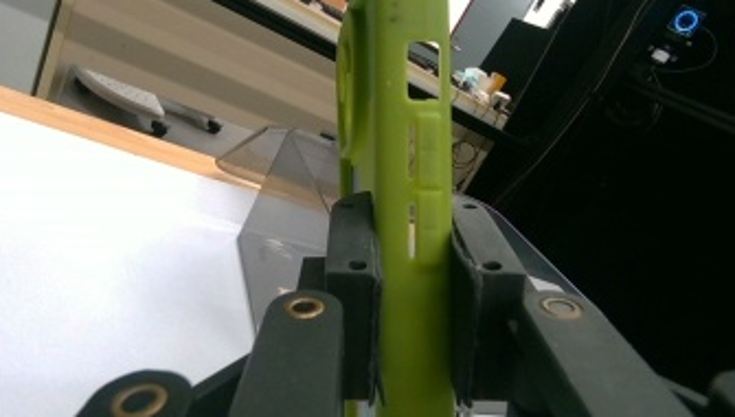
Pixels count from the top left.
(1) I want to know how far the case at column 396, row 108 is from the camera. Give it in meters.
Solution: around 0.09 m
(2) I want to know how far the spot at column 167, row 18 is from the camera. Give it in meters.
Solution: around 1.29 m
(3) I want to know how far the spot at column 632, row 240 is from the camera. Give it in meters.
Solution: around 1.42 m
